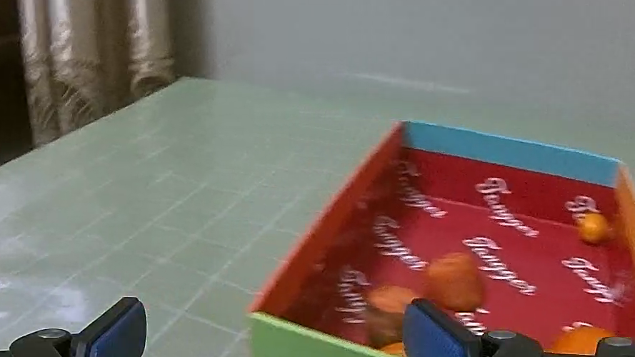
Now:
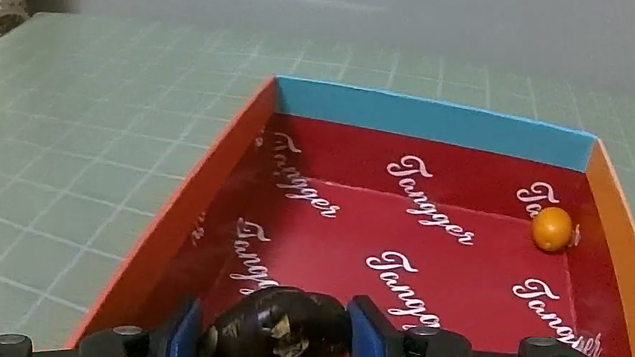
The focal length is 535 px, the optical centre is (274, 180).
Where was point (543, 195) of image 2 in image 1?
[585, 206]
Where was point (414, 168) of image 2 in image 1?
[497, 187]
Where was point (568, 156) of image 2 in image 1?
[603, 176]
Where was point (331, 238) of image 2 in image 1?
[440, 229]
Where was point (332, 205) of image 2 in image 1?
[440, 211]
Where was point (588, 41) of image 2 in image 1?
[633, 111]
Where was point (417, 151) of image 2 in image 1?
[499, 174]
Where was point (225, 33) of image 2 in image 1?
[347, 102]
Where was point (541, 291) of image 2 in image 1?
[585, 266]
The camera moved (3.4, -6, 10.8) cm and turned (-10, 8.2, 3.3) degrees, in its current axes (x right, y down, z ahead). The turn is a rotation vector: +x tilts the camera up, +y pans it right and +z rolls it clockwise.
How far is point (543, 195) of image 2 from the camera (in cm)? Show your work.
Same point in image 1: (585, 206)
Lens distortion: too large to triangulate
Estimated depth ~ 24.3 cm
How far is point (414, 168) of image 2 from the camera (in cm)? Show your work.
Same point in image 1: (497, 187)
Lens distortion: too large to triangulate
Estimated depth ~ 25.9 cm
